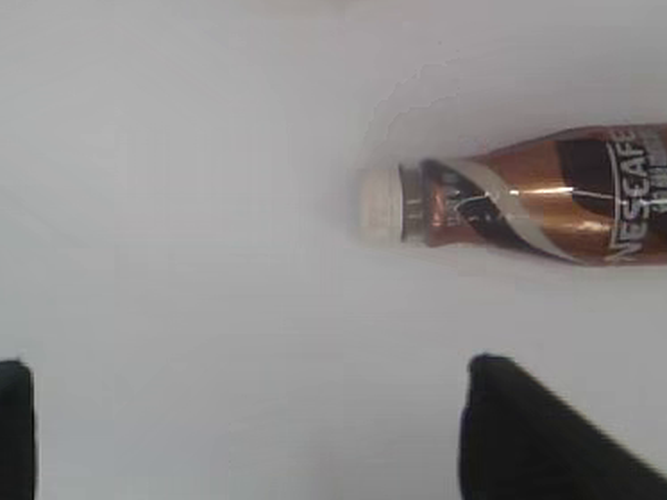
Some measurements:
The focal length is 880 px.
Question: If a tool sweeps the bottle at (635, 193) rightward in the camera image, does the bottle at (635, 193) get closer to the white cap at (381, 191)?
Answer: No.

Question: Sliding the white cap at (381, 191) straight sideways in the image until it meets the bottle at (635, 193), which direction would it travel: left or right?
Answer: Right.

